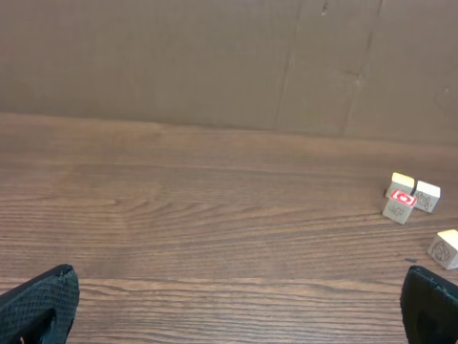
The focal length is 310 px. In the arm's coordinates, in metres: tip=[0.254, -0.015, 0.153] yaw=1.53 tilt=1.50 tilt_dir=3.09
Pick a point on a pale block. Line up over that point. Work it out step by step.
Pale block: pixel (426, 191)
Going straight down, the gripper lands: below the picture
Offset right in the picture: about 0.291 m
Offset up in the picture: about 0.299 m
Picture right, in the arm's axes = (cos(yaw), sin(yaw)) = (cos(1.53), sin(1.53)) = (0.041, 0.999)
Picture up, in the arm's axes = (-sin(yaw), cos(yaw)) = (-0.999, 0.041)
Move = offset right * picture right + offset up * picture up = 0.291 * (0.041, 0.999) + 0.299 * (-0.999, 0.041) = (-0.287, 0.303) m
New position = tip + move = (0.254, -0.015) + (-0.287, 0.303) = (-0.033, 0.288) m
Length of the move = sqrt((-0.287)^2 + 0.303^2) = 0.417 m
Lined up before moving (within 0.02 m)? 0.417 >= 0.02, so no
